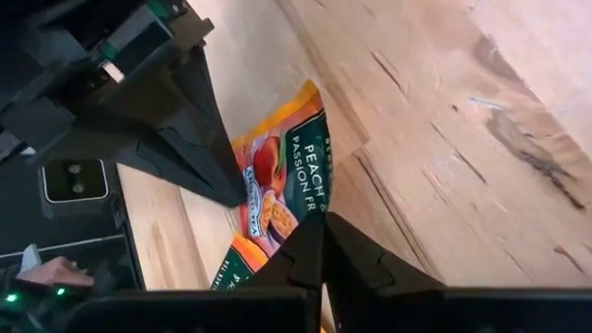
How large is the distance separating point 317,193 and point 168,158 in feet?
0.228

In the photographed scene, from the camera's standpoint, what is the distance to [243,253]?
6.06 inches

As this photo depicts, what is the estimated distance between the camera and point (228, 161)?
0.148m

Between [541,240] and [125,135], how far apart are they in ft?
0.473

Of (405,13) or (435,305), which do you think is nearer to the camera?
(435,305)

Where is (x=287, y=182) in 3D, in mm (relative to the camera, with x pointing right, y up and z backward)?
(-4, -7, -132)

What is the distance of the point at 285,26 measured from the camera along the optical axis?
13.7 cm

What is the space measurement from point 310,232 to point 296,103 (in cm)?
6.4

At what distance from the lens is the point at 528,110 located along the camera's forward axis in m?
0.079

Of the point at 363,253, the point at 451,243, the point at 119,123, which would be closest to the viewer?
the point at 363,253

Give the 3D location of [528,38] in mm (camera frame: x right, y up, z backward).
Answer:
(59, 33, -79)

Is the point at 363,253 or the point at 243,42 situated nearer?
the point at 363,253

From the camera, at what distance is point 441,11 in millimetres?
93

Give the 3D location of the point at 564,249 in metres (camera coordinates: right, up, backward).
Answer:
(0.065, -0.020, -0.075)

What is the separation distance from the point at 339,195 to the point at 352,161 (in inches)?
0.56

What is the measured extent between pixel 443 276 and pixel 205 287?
0.141m

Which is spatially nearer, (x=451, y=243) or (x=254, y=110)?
(x=451, y=243)

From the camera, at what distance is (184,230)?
0.661ft

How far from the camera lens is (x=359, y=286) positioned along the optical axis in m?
0.063

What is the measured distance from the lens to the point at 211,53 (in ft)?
0.581

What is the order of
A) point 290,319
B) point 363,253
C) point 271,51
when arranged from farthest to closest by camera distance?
point 271,51 > point 363,253 > point 290,319

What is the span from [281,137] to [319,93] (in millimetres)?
26

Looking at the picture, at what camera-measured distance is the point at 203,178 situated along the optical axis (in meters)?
0.148
